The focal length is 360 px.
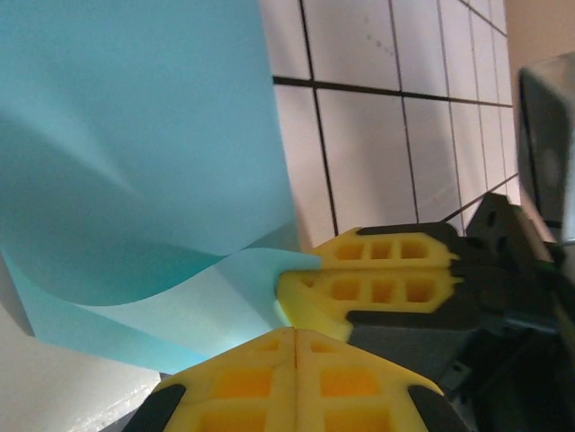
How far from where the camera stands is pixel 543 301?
0.345ft

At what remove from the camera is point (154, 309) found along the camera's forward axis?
0.352 ft

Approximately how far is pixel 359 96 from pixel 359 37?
3.5cm

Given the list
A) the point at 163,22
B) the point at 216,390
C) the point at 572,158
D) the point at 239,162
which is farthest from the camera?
the point at 239,162

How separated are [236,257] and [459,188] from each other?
0.875 feet

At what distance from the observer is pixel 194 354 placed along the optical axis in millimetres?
117

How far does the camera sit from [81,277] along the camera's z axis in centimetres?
9.3

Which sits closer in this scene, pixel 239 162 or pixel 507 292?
pixel 507 292

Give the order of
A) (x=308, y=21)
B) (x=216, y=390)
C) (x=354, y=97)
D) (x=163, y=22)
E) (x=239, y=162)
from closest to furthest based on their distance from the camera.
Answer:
(x=216, y=390)
(x=163, y=22)
(x=239, y=162)
(x=308, y=21)
(x=354, y=97)

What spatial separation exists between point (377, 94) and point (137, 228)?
6.65 inches

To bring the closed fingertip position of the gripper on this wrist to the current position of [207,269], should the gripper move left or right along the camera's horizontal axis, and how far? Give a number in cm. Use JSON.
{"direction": "left", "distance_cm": 2.8}

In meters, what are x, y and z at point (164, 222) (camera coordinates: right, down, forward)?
(-0.038, 0.001, 0.111)

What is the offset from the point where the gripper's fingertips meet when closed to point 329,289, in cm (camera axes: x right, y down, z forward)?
(1.4, -0.9, 3.4)

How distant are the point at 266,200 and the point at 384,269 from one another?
0.174 ft

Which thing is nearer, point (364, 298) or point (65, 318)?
point (65, 318)

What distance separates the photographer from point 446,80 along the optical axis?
12.16 inches

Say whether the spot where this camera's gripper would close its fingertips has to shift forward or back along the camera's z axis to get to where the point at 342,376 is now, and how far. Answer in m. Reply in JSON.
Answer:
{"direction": "back", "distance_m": 0.022}

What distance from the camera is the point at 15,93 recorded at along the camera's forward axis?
0.275 feet

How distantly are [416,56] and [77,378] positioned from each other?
0.921 feet

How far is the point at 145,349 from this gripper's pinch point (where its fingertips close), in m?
0.045

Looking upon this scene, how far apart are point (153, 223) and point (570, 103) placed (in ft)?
0.378

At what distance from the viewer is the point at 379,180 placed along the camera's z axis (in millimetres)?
213

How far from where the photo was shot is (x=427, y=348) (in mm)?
108

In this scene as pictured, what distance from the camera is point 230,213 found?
13.0 cm

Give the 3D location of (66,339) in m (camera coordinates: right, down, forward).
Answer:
(-0.056, 0.031, 0.090)

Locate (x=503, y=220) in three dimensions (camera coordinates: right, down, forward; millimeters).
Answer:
(84, 1, 136)

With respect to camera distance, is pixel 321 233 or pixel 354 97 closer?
pixel 321 233
